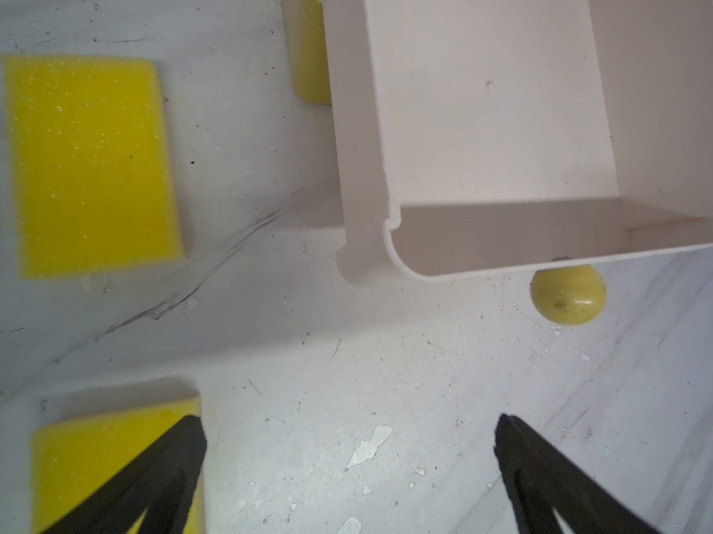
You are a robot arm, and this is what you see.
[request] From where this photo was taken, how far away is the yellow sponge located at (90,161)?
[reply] 16.0 cm.
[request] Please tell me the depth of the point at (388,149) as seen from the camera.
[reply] 8.9 cm.
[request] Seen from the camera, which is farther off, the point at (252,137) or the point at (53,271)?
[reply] The point at (252,137).
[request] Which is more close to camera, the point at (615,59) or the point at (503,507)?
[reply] The point at (615,59).
